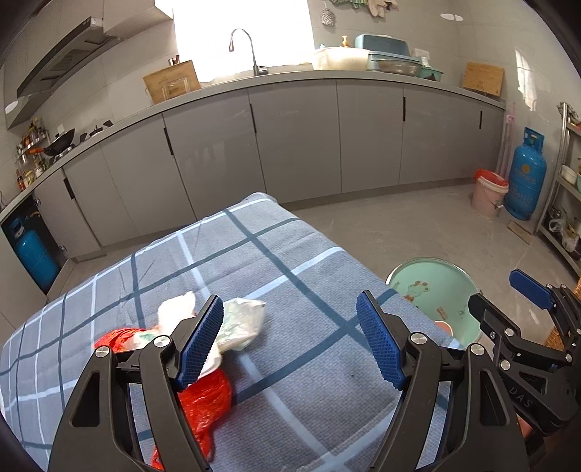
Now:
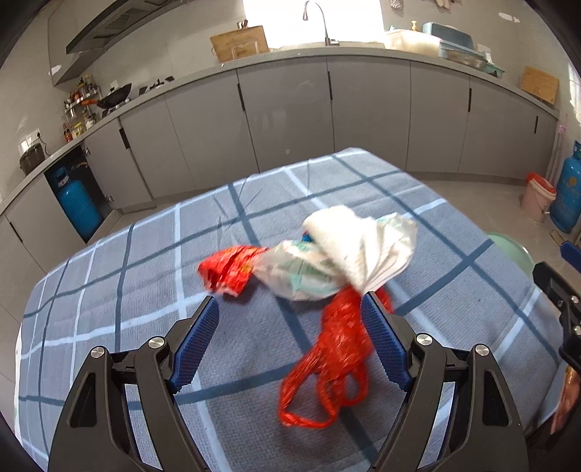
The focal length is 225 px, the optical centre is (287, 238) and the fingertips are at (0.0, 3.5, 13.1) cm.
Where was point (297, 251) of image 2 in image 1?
[144, 342]
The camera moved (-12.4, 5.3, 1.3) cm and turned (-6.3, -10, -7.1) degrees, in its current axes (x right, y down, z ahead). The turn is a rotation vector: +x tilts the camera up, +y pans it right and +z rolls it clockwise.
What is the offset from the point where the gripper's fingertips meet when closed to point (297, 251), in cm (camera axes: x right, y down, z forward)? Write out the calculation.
Same point in image 1: (144, 342)
Lens distortion: too large to triangulate
Estimated depth: about 17.8 cm
Right of the camera = (x - centre x) * depth / focal length = (297 - 287) * 17.8 / 225 = 0.8 cm
Down from the camera = (y - centre y) * depth / focal length = (251 - 238) * 17.8 / 225 = 1.0 cm
From the fingertips = (right, down, depth) - fingertips = (0.8, 1.0, 17.8) - (0.0, 3.5, 13.1) = (0.8, -2.5, 4.7) cm
Between the fingers? no
